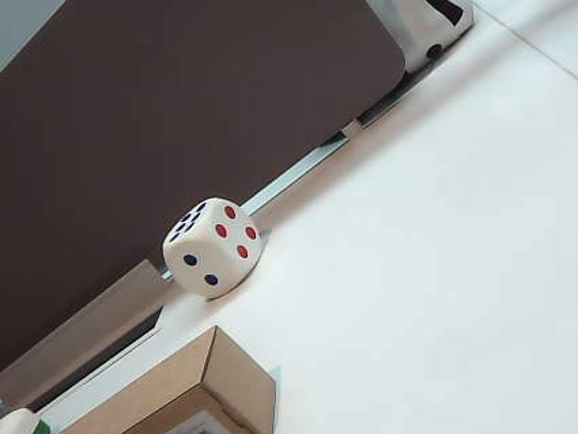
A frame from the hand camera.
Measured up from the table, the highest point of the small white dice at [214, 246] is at 7.9 cm.
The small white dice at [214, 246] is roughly 10.7 cm across.
